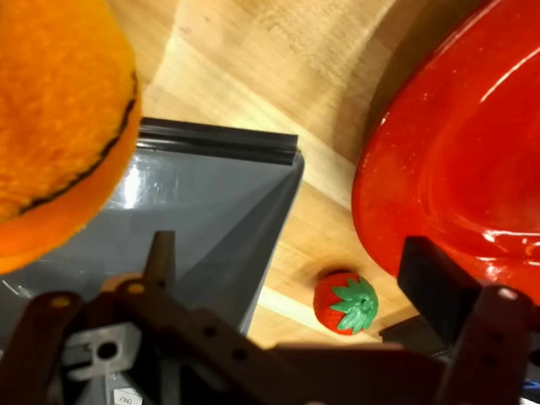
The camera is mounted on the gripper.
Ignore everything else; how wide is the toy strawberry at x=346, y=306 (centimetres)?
4.3 centimeters

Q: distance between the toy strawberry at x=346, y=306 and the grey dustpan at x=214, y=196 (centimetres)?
12.2 centimeters

